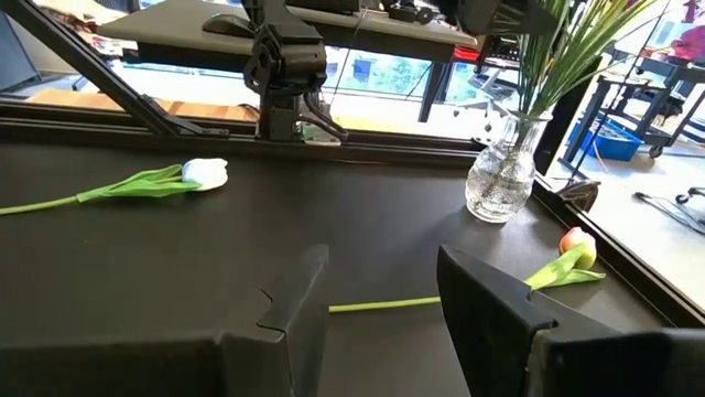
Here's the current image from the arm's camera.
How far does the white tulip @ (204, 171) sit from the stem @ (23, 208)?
0.155 m
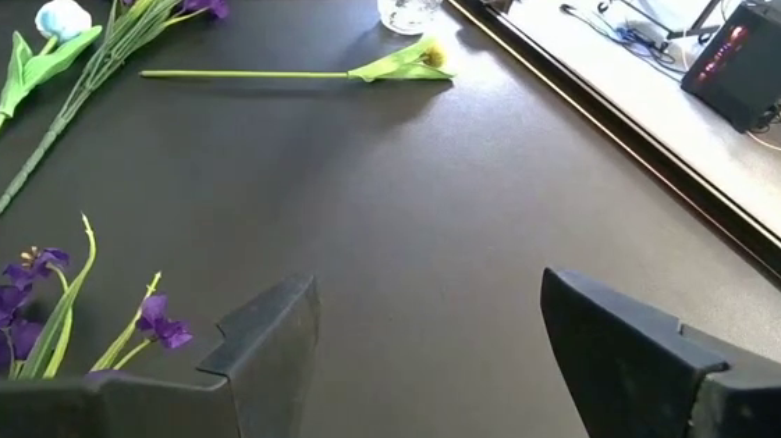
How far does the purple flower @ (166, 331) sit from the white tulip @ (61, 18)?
0.318 m
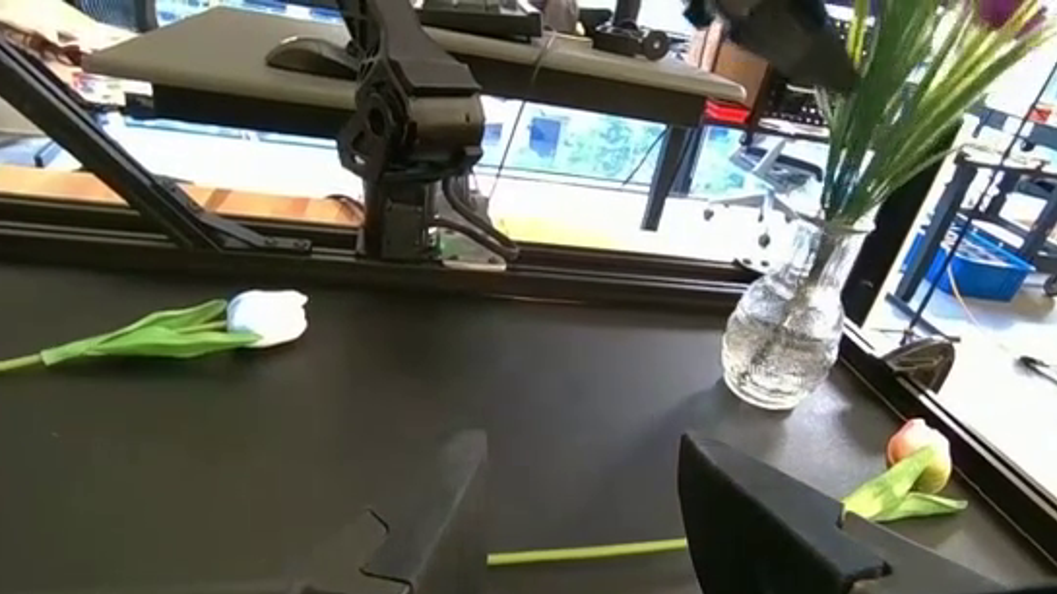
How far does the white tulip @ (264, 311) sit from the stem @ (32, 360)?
0.120 m
